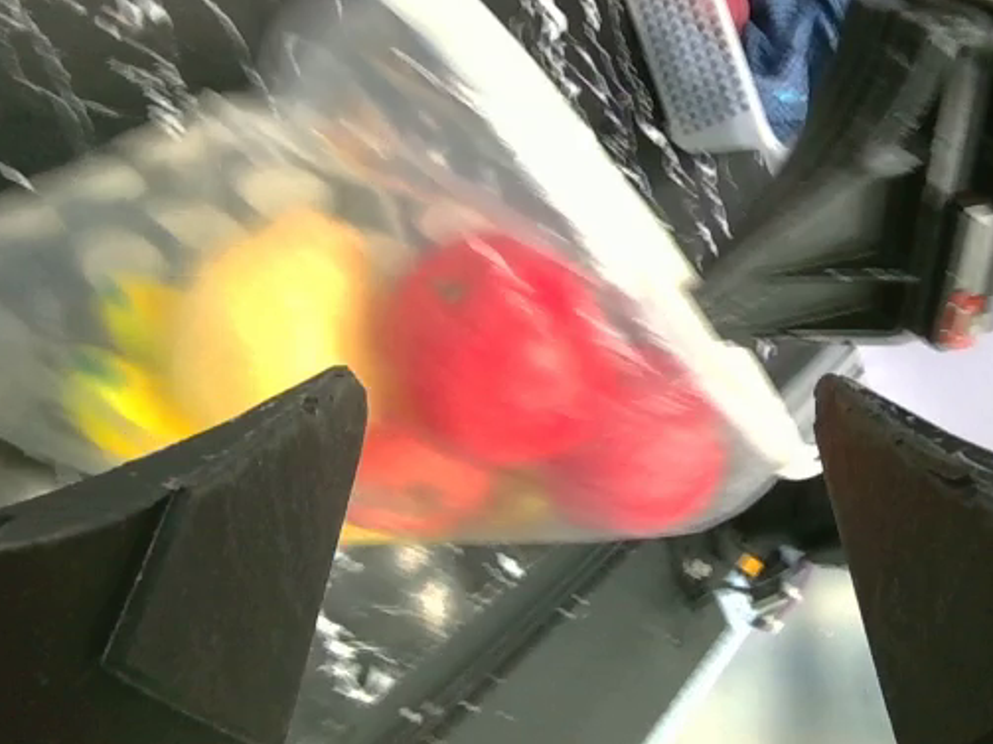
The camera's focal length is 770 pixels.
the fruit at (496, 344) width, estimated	7 cm
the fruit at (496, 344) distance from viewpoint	23 cm
